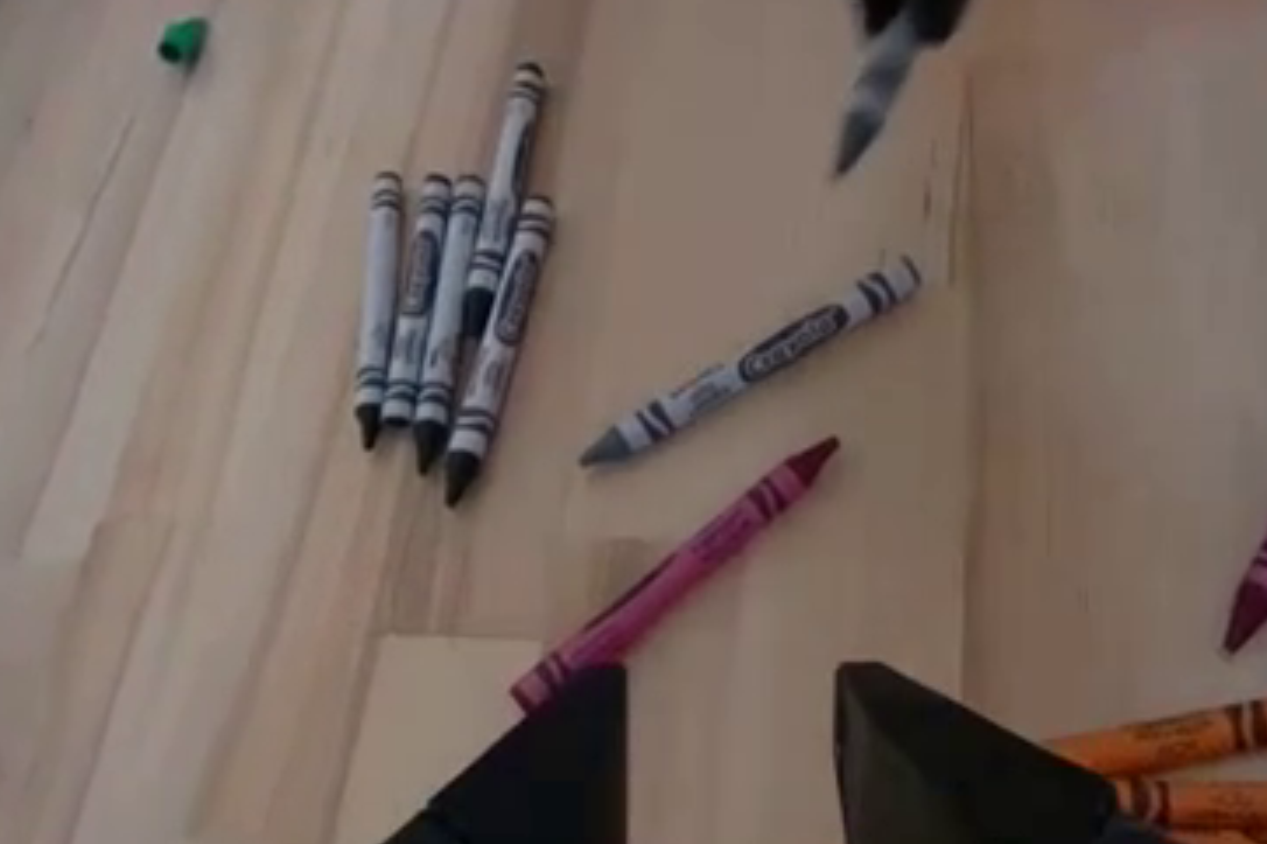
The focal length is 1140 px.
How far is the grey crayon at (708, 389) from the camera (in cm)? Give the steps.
Real span ≈ 9.1 cm
Edge pixels: (582, 462), (916, 271)
Span in pixels = √((916 - 582)² + (462 - 271)²) = 385 px
Distance = focal length × real span / span in pixels = 1140 × 9.1 / 385 = 26.9 cm
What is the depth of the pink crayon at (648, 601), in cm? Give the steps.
Real span ≈ 9.1 cm
Edge pixels: (524, 705), (839, 443)
Span in pixels = √((839 - 524)² + (705 - 443)²) = 410 px
Distance = focal length × real span / span in pixels = 1140 × 9.1 / 410 = 25.3 cm
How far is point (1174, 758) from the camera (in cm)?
20.8
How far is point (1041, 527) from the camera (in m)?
0.238
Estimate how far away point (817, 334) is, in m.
0.266
